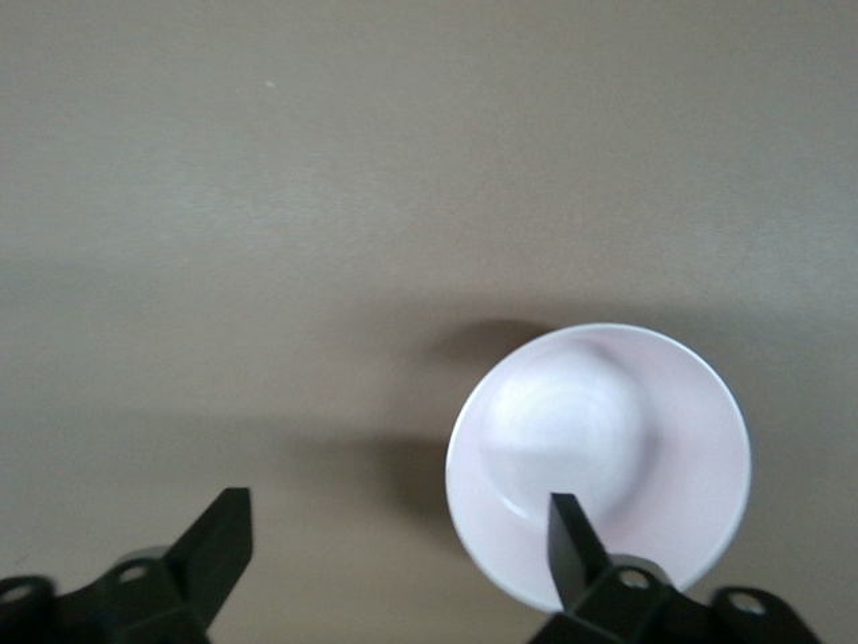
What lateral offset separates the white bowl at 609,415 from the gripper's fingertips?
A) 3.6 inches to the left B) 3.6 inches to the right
B

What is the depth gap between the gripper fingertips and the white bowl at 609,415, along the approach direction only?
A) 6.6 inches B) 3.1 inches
B

